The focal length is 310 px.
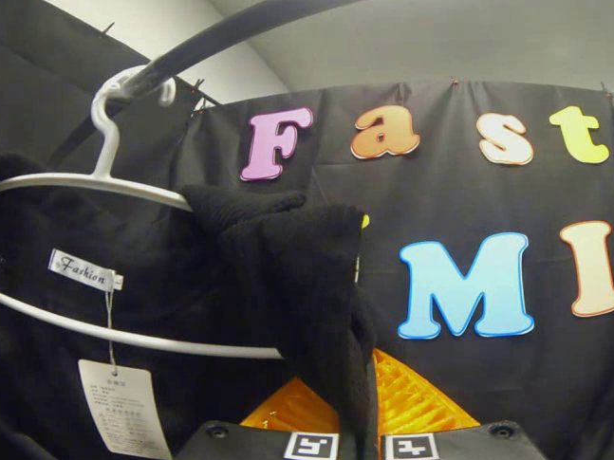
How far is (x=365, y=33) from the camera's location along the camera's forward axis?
199.2cm

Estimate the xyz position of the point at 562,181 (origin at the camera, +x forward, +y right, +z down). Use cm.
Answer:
(63.3, 71.9, -15.4)

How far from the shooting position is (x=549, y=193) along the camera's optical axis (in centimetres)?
64.1

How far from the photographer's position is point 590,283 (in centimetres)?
51.1

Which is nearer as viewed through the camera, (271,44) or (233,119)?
(233,119)

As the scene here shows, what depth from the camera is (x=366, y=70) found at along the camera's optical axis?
2468 millimetres

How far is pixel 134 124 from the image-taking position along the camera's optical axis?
100.5 centimetres

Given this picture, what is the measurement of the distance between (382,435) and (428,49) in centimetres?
282.1

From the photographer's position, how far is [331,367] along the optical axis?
9.9 cm

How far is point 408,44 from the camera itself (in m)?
2.008

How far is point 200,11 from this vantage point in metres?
1.745

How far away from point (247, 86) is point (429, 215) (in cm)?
233.0

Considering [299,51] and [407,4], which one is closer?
[407,4]

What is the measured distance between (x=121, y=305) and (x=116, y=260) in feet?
0.105

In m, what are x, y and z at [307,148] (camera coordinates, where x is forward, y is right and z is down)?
(1.036, -0.003, -0.323)

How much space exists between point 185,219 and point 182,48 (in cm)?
11.3

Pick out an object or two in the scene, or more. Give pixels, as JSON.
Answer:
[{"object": "sweater", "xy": [306, 278]}, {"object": "hanger", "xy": [103, 178]}]

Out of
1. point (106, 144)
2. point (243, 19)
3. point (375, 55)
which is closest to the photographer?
point (243, 19)
